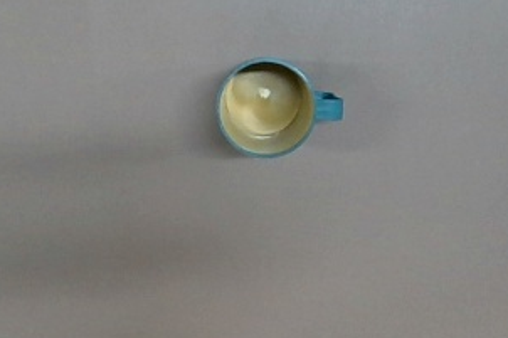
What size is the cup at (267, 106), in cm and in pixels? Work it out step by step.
True size: about 9.5 cm
Endpoints: (224, 136), (309, 79)
Apparent size = sqrt((309 - 224)^2 + (136 - 79)^2) = 102 px
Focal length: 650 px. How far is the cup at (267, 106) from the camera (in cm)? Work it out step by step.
Depth = focal length * true size / apparent size = 650 * 9.5 / 102 = 60.5 cm
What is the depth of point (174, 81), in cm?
62.3
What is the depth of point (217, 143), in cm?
63.6
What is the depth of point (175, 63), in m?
0.62
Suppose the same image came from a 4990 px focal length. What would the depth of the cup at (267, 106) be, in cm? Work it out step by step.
Depth = focal length * true size / apparent size = 4990 * 9.5 / 102 = 464.8 cm
